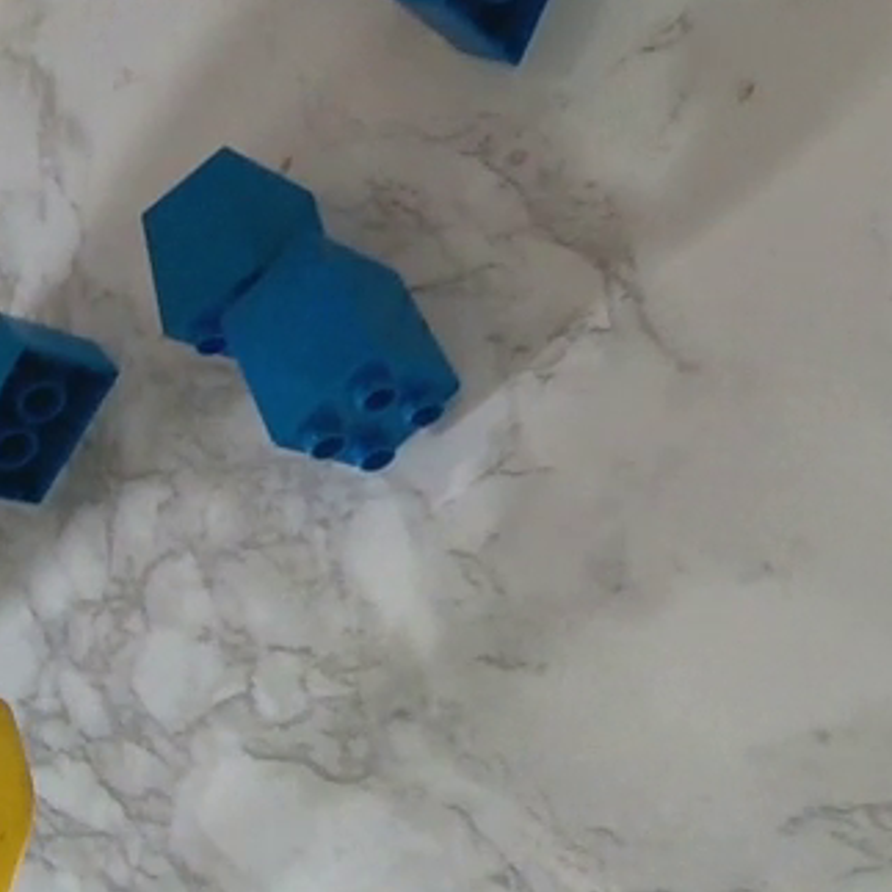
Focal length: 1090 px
How far should you strafe to line up with the single blue brick at column 20, row 407? Use m. Just the number. Use signs: + is left. 0.150
Is the single blue brick at column 20, row 407 still farther away than 0.1 m along the line the tool tip is pointing? Write 1 for yes and 0 for no. 1
